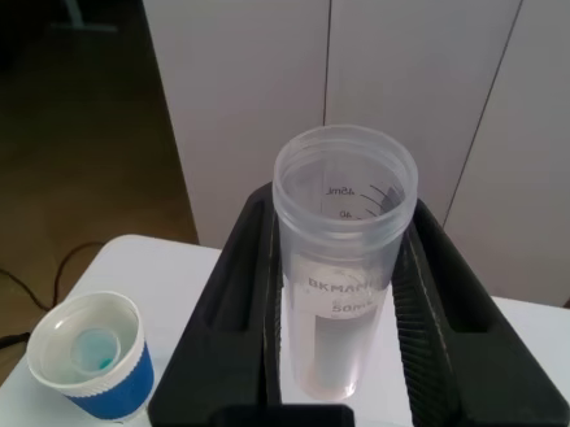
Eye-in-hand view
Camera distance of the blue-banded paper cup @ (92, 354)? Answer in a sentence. The estimated depth of the blue-banded paper cup @ (92, 354) from the camera is 11.5 inches.
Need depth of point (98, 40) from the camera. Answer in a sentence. In this image, the depth of point (98, 40) is roughly 110.8 inches.
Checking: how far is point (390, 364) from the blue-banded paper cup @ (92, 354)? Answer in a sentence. The direct distance between point (390, 364) and the blue-banded paper cup @ (92, 354) works out to 9.6 inches.
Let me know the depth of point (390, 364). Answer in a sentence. The distance between the lens and point (390, 364) is 14.6 inches.
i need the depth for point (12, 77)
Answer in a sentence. In camera coordinates, point (12, 77) has a depth of 98.0 inches.
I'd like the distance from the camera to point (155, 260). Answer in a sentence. The picture puts point (155, 260) at a depth of 18.2 inches.
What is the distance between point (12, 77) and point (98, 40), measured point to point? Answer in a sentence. Point (12, 77) and point (98, 40) sit about 23.6 inches from each other.
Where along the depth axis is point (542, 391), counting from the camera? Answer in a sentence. The distance from the camera to point (542, 391) is 2.6 inches.
